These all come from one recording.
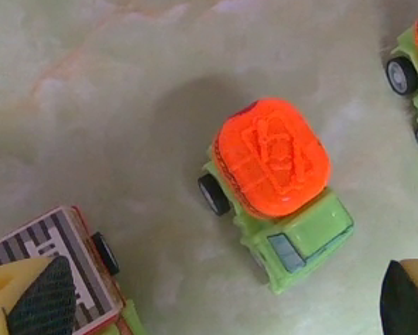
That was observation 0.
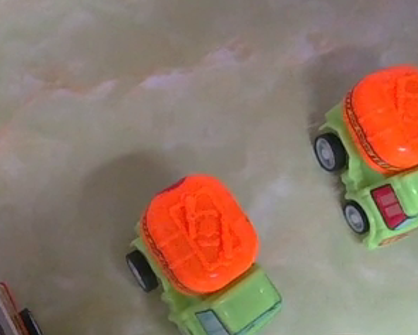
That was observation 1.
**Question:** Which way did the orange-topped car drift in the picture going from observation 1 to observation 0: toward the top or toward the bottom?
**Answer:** Toward the top

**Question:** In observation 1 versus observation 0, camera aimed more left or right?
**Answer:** Right

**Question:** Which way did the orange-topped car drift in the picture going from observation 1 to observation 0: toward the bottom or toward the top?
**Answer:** Toward the top

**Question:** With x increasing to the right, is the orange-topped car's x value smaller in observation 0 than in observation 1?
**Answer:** No

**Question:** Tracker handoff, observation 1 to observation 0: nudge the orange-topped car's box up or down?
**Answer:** Up

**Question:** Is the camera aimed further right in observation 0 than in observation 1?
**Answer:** No

